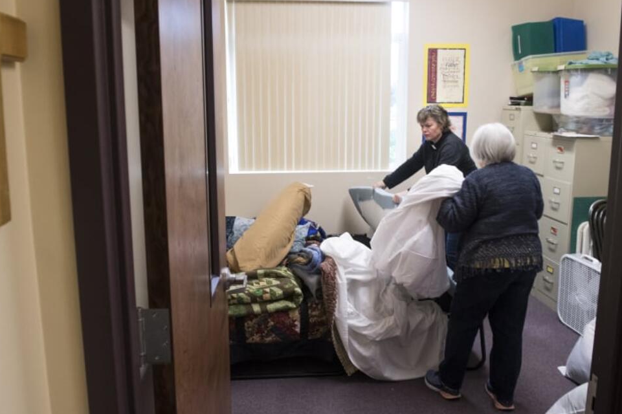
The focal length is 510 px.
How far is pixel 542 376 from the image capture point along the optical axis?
2755mm

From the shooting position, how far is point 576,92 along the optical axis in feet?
10.9

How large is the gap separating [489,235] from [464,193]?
0.69ft

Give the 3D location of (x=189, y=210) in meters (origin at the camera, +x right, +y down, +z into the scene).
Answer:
(-0.25, 0.01, 1.07)

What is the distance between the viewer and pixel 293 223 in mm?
3008

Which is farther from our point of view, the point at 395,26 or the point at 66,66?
the point at 395,26

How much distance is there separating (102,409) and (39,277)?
234 millimetres

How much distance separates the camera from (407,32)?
3.94 m

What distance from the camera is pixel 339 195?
4.12 metres

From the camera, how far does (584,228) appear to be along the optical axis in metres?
3.20

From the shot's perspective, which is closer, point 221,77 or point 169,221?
point 169,221

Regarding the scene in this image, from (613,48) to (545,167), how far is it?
0.97 m

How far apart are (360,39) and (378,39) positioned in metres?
0.14

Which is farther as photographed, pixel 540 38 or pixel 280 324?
pixel 540 38

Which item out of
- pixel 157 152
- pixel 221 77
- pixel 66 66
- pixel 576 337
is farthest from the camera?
pixel 576 337

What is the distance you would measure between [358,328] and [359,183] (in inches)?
67.0

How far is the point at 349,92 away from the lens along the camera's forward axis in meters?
3.97

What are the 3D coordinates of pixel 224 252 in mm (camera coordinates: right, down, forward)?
(-266, 139, 1578)

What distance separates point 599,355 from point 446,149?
2.22 m

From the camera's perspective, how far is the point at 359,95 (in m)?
3.99

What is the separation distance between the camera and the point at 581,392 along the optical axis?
230cm

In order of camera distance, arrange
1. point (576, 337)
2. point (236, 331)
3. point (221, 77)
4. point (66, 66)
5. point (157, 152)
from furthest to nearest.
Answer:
point (576, 337)
point (236, 331)
point (221, 77)
point (157, 152)
point (66, 66)

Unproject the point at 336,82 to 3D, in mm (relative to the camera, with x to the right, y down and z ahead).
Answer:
(195, -967, 3941)
